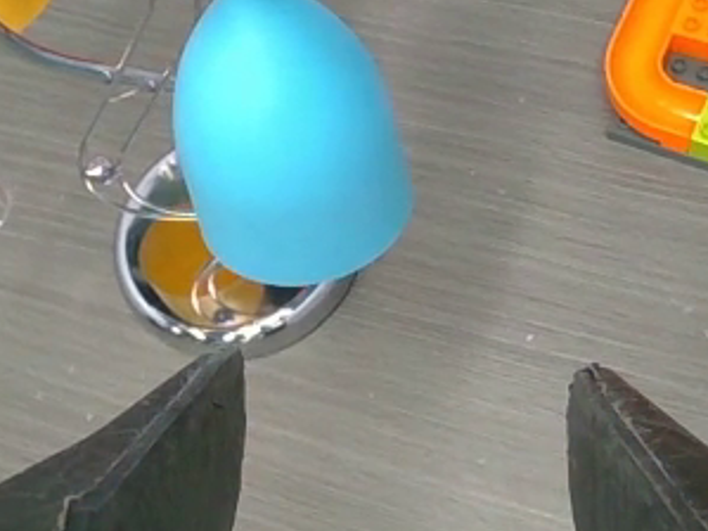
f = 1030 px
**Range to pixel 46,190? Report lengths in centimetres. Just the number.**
65.6

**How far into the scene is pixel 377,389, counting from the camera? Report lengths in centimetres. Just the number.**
56.0

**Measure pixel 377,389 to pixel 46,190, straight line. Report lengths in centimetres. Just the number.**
25.5

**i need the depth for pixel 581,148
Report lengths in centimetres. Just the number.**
59.6

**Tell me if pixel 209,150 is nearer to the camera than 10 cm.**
Nope

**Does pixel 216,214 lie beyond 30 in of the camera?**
Nope

